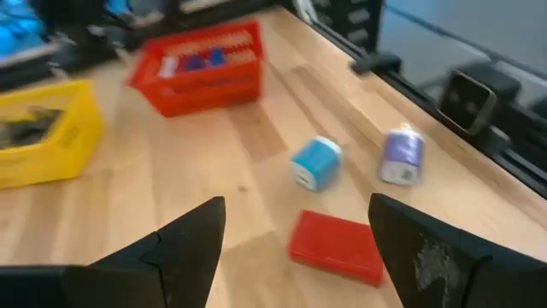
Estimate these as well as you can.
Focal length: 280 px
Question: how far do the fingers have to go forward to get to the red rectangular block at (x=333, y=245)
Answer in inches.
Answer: 2.2 inches

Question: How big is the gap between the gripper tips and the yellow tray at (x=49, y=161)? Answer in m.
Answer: 0.274 meters

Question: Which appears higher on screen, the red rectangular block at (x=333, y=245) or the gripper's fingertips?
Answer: the gripper's fingertips

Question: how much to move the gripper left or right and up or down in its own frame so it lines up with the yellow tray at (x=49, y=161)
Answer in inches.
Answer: 8.9 inches left, then 1.5 inches down

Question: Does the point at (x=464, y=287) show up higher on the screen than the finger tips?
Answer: no

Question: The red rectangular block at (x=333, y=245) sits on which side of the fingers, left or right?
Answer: right

